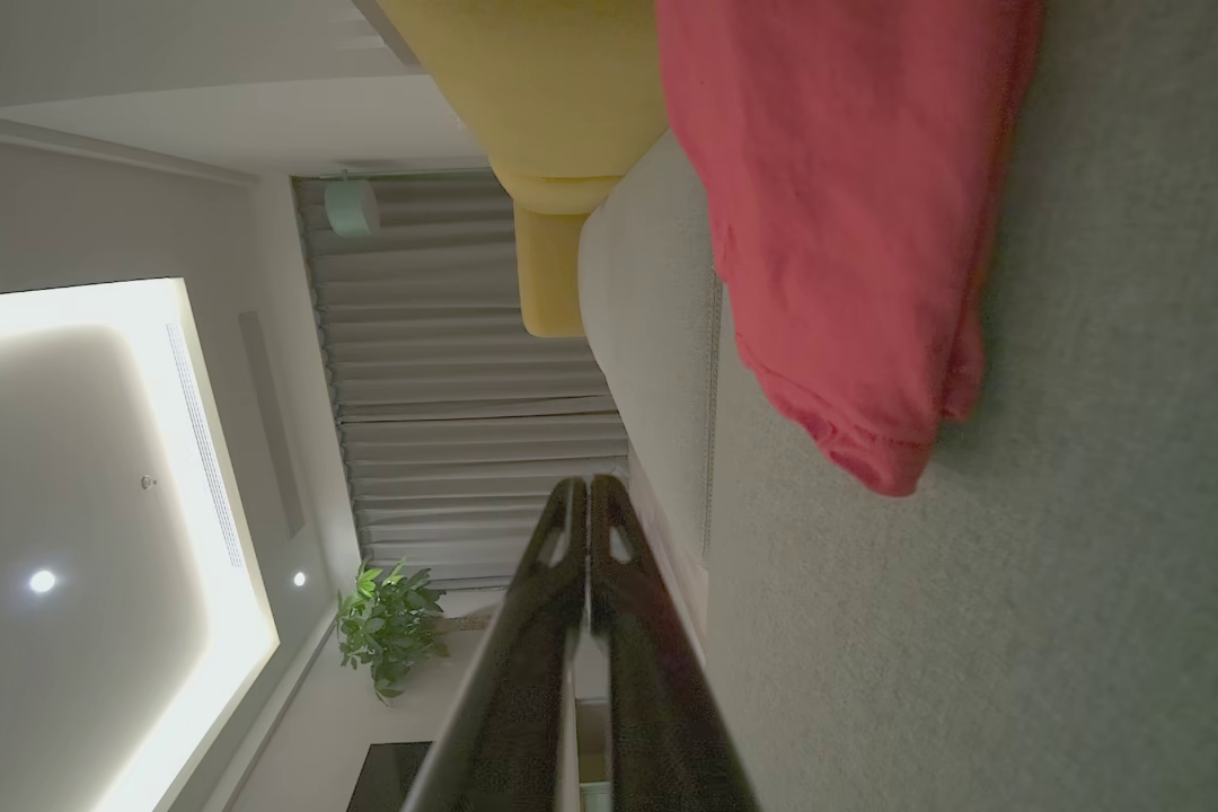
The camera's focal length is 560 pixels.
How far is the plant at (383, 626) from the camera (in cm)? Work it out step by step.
Real size: about 66.3 cm
Endpoints: (343, 660), (431, 587)
Size in pixels = sqrt((431 - 343)^2 + (660 - 587)^2) = 114 px
Distance from the camera = focal length * real size / size in pixels = 560 * 66.3 / 114 = 325.7 cm
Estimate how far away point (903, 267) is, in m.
0.141
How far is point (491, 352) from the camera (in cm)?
376.5
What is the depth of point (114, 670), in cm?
223.3
